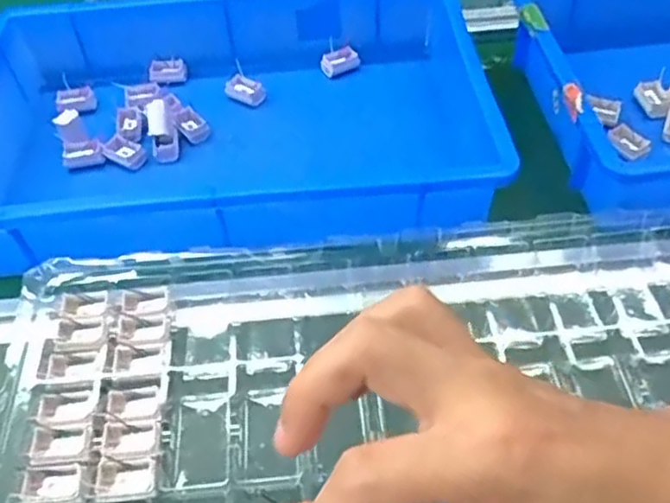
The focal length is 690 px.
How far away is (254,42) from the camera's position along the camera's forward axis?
2.240 ft

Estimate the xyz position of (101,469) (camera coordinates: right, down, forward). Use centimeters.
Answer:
(-13.8, 12.9, 40.7)

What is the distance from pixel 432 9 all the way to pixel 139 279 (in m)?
0.40

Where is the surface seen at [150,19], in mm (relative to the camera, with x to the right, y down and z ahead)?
(-180, -227, 676)

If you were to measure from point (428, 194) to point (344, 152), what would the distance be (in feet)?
0.57

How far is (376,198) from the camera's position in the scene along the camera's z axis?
0.50 meters

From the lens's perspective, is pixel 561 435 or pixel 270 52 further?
pixel 270 52

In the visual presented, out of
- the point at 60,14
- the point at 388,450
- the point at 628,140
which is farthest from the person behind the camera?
the point at 60,14

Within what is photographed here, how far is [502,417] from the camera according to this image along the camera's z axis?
0.21m

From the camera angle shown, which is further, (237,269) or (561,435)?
(237,269)

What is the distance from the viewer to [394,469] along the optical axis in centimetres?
20.5

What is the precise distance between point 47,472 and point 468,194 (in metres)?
0.33

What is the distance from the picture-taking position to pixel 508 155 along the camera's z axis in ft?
1.61

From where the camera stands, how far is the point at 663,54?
2.293 feet

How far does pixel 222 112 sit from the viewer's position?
2.174 ft

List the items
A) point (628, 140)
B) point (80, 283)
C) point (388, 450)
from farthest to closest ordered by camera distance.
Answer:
point (628, 140) > point (80, 283) > point (388, 450)

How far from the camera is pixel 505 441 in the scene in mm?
202

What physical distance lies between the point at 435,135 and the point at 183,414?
33.4cm

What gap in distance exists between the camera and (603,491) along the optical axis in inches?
8.18

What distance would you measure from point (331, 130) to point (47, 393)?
355 mm

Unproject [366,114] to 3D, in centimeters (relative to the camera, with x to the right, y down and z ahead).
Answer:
(3.1, -13.4, 67.8)

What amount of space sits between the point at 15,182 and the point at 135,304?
0.678ft

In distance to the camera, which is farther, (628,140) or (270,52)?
(270,52)
